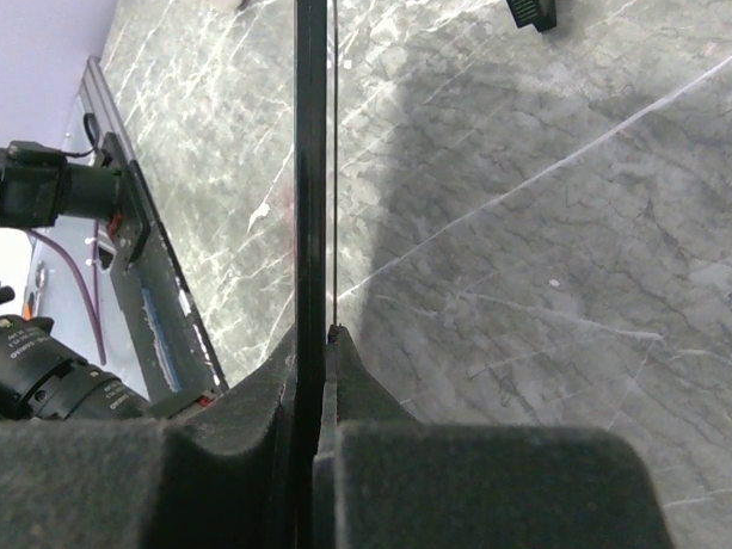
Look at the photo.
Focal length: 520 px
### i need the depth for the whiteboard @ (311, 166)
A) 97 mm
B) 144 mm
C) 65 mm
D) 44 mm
A

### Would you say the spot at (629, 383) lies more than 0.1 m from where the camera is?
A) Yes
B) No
A

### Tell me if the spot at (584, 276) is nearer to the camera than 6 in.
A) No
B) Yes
A

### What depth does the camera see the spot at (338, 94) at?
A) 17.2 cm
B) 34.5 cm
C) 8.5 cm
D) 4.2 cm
B

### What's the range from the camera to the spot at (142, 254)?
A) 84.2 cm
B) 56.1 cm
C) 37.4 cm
B

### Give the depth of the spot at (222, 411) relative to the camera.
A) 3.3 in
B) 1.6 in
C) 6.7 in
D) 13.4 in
A

